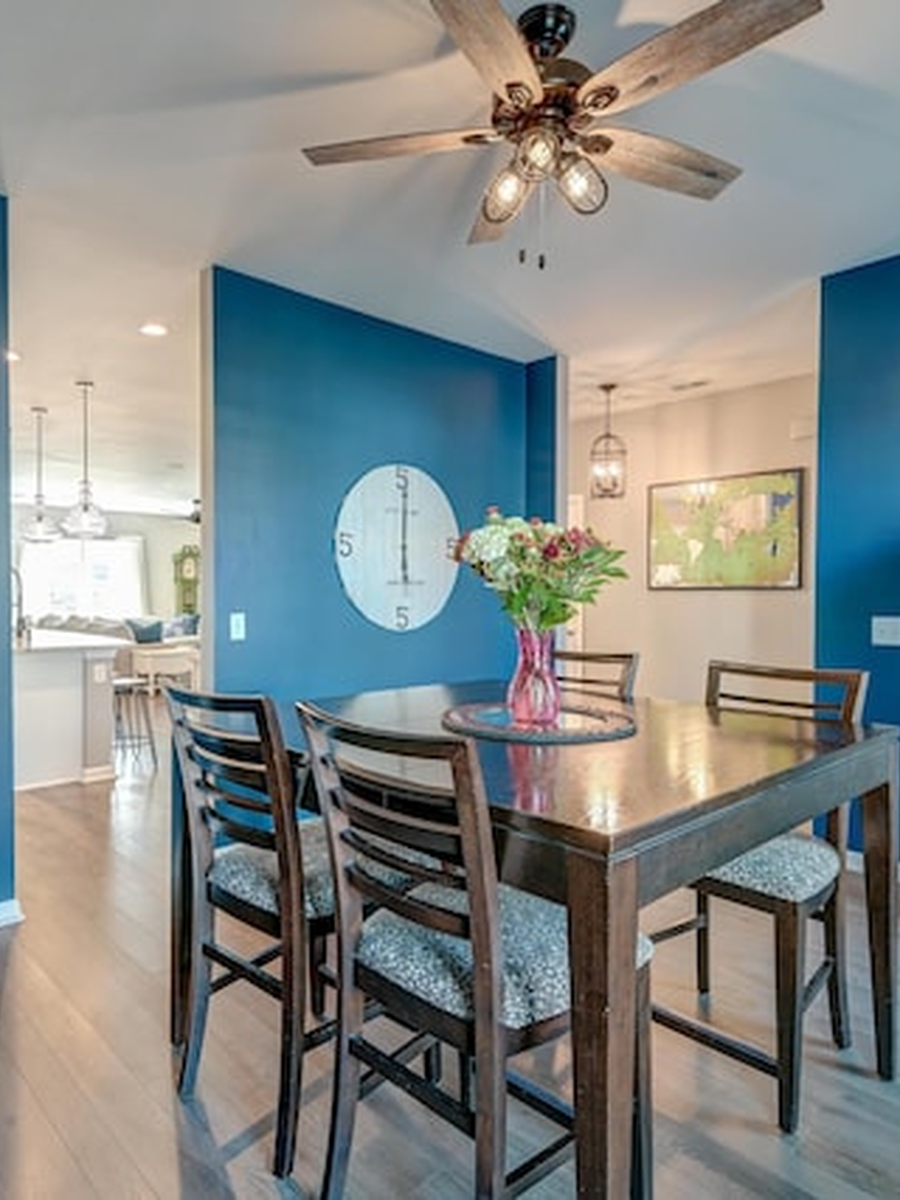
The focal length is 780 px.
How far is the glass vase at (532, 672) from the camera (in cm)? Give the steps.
Edges: (541, 629), (530, 728)
True size ~ 25.2 cm
Size in the image = sqrt((541 - 530)**2 + (728 - 629)**2) = 100 px
Depth = focal length * true size / size in the image = 780 * 25.2 / 100 = 196.6 cm
